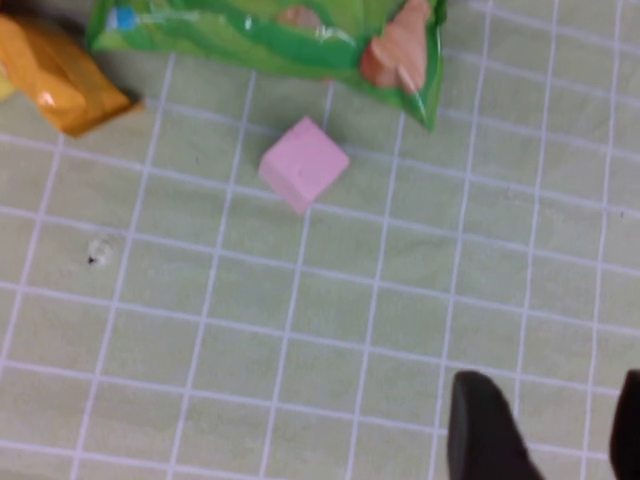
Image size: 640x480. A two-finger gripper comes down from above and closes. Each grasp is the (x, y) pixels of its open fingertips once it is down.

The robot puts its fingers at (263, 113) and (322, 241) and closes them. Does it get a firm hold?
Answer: Yes

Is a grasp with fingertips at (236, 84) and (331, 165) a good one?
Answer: No

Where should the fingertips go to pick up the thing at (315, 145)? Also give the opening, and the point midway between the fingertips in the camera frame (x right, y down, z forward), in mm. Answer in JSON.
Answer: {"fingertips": [[265, 137], [335, 208]], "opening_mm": 58, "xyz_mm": [-11, -47, 354]}

